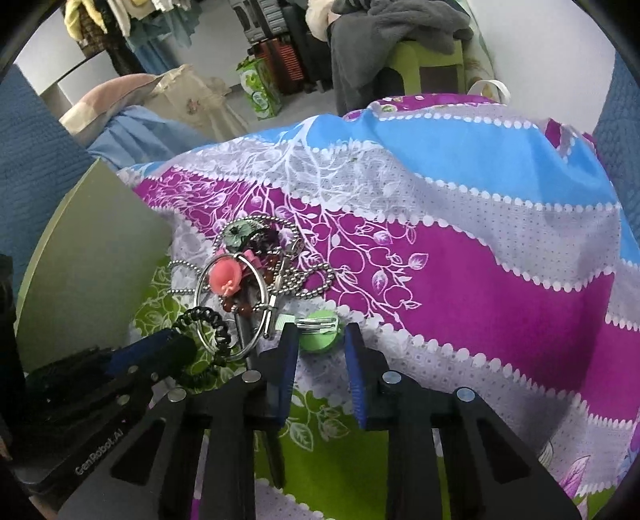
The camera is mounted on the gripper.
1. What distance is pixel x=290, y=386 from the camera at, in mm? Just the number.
85
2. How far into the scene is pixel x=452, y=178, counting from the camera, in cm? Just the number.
15.1
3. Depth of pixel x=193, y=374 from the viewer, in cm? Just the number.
13.2
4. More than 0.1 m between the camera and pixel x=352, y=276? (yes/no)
Yes
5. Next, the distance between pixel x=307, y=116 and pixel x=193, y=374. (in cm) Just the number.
127.6
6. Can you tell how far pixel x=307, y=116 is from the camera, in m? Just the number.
1.091
